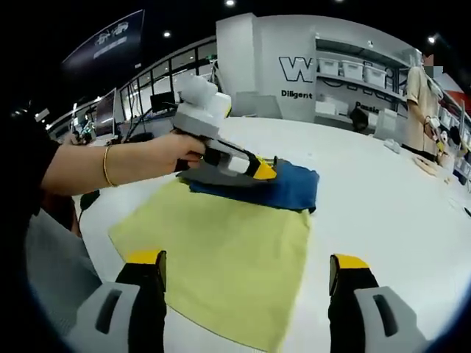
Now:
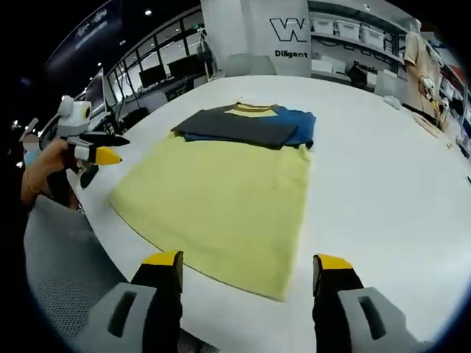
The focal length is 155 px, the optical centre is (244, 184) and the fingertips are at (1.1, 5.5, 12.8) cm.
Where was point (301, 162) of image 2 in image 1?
[302, 228]
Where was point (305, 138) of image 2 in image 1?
[309, 203]
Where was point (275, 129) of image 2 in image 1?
[280, 191]
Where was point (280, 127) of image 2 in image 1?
[284, 189]
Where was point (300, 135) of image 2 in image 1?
[304, 199]
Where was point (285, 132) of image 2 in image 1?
[289, 195]
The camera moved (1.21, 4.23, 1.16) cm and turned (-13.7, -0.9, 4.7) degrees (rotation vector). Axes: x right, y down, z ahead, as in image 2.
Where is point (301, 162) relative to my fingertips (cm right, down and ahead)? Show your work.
Same point in image 1: (302, 228)
Lens distortion: too large to triangulate
Depth by eye ≈ 23.6 cm
Right of the camera ≈ 9.1 cm
Down from the camera ≈ -3.6 cm
Offset = (right, down, depth) - fingertips = (9.1, -3.6, 23.6) - (1.1, 5.5, 12.8) = (8.0, -9.1, 10.8) cm
Between the fingers? no
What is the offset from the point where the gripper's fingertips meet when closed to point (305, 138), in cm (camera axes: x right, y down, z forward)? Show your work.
Same point in image 1: (309, 203)
Lens distortion: too large to triangulate
Depth by eye ≈ 25.7 cm
Right of the camera ≈ 11.1 cm
Down from the camera ≈ -8.3 cm
Offset = (right, down, depth) - fingertips = (11.1, -8.3, 25.7) - (1.1, 5.5, 12.8) = (10.0, -13.8, 12.9) cm
Between the fingers? no
